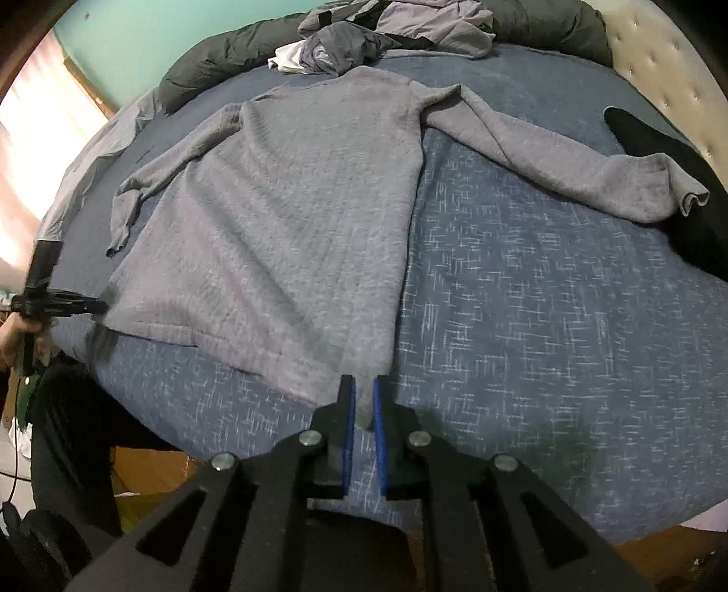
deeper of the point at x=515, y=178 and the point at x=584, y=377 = point at x=515, y=178
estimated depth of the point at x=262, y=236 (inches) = 11.0
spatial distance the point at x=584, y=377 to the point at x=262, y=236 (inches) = 12.8
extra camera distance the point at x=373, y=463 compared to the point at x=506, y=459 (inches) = 4.2
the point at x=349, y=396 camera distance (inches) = 4.2
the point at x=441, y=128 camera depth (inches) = 11.8
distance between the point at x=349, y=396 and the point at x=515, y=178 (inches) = 11.4
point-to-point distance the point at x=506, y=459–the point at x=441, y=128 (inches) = 14.7
